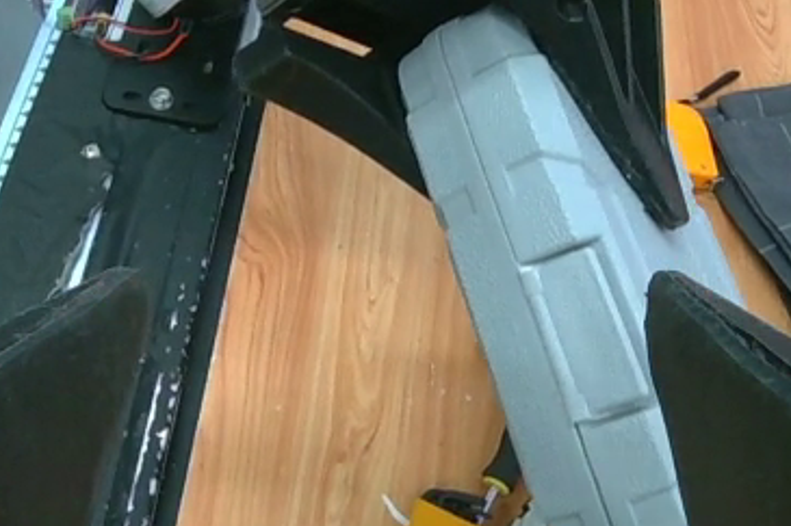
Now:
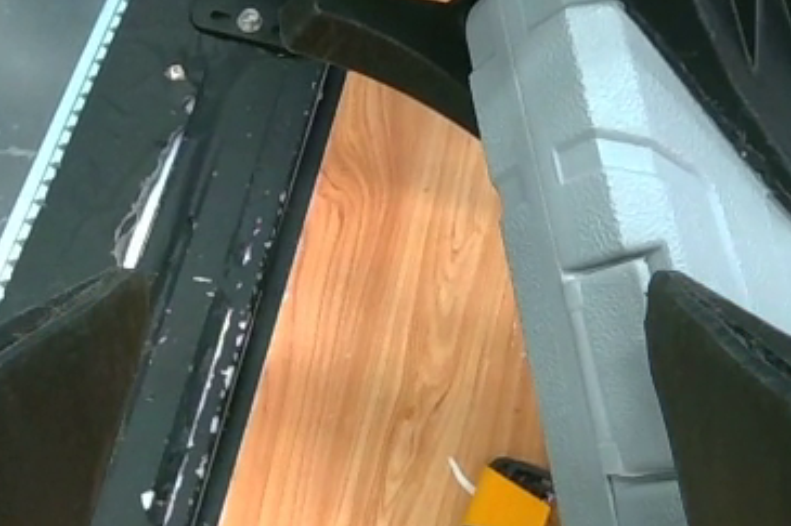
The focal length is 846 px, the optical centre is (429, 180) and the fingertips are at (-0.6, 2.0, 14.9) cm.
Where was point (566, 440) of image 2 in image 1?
[530, 403]
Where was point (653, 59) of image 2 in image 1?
[568, 101]
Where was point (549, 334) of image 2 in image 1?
[506, 318]
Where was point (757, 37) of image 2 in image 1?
[630, 89]
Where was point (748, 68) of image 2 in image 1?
[627, 111]
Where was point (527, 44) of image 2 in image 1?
[472, 87]
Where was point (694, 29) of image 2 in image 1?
[601, 78]
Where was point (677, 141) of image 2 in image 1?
[592, 163]
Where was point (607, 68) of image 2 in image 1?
[543, 104]
